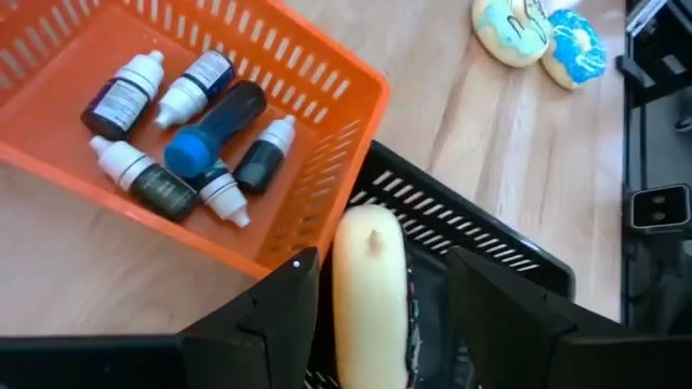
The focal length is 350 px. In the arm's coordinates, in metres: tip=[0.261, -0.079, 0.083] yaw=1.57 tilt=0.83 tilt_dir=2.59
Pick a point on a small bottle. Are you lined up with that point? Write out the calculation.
Small bottle: pixel (111, 113)
Where the gripper would land if lowered vertically: (378, 259)
Error right in the image ≈ -0.089 m
Error up in the image ≈ 0.066 m
Image right, in the arm's axes = (cos(yaw), sin(yaw)) = (cos(1.57), sin(1.57)) = (0.001, 1.000)
Image up, in the arm's axes = (-sin(yaw), cos(yaw)) = (-1.000, 0.001)
Move = error right × image right + error up × image up = -0.089 × (0.001, 1.000) + 0.066 × (-1.000, 0.001) = (-0.066, -0.089) m
New position = tip + move = (0.261, -0.079) + (-0.066, -0.089) = (0.195, -0.168) m
Distance to move = √((-0.066)² + (-0.089)²) = 0.111 m
Lined up (within 0.02 m)? 0.111 ≥ 0.02, so no
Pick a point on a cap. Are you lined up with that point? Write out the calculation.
Cap: pixel (188, 156)
Where the gripper would land if lowered vertically: (378, 259)
Error right in the image ≈ -0.057 m
Error up in the image ≈ 0.045 m
Image right, in the arm's axes = (cos(yaw), sin(yaw)) = (cos(1.57), sin(1.57)) = (0.001, 1.000)
Image up, in the arm's axes = (-sin(yaw), cos(yaw)) = (-1.000, 0.001)
Move = error right × image right + error up × image up = -0.057 × (0.001, 1.000) + 0.045 × (-1.000, 0.001) = (-0.045, -0.057) m
New position = tip + move = (0.261, -0.079) + (-0.045, -0.057) = (0.216, -0.136) m
Distance to move = √((-0.045)² + (-0.057)²) = 0.073 m
Lined up (within 0.02 m)? 0.073 ≥ 0.02, so no
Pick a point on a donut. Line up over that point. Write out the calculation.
Donut: pixel (513, 28)
Where the gripper would land if lowered vertically: (378, 259)
Error right in the image ≈ 0.180 m
Error up in the image ≈ 0.222 m
Image right, in the arm's axes = (cos(yaw), sin(yaw)) = (cos(1.57), sin(1.57)) = (0.001, 1.000)
Image up, in the arm's axes = (-sin(yaw), cos(yaw)) = (-1.000, 0.001)
Move = error right × image right + error up × image up = 0.180 × (0.001, 1.000) + 0.222 × (-1.000, 0.001) = (-0.222, 0.180) m
New position = tip + move = (0.261, -0.079) + (-0.222, 0.180) = (0.039, 0.101) m
Distance to move = √((-0.222)² + 0.180²) = 0.286 m
Lined up before the move (within 0.02 m)? 0.286 ≥ 0.02, so no
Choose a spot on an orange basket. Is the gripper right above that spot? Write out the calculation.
Orange basket: pixel (70, 39)
Where the gripper would land if lowered vertically: (378, 259)
Error right in the image ≈ -0.114 m
Error up in the image ≈ 0.107 m
Image right, in the arm's axes = (cos(yaw), sin(yaw)) = (cos(1.57), sin(1.57)) = (0.001, 1.000)
Image up, in the arm's axes = (-sin(yaw), cos(yaw)) = (-1.000, 0.001)
Move = error right × image right + error up × image up = -0.114 × (0.001, 1.000) + 0.107 × (-1.000, 0.001) = (-0.107, -0.114) m
New position = tip + move = (0.261, -0.079) + (-0.107, -0.114) = (0.154, -0.193) m
Distance to move = √((-0.107)² + (-0.114)²) = 0.156 m
Lined up (within 0.02 m)? 0.156 ≥ 0.02, so no
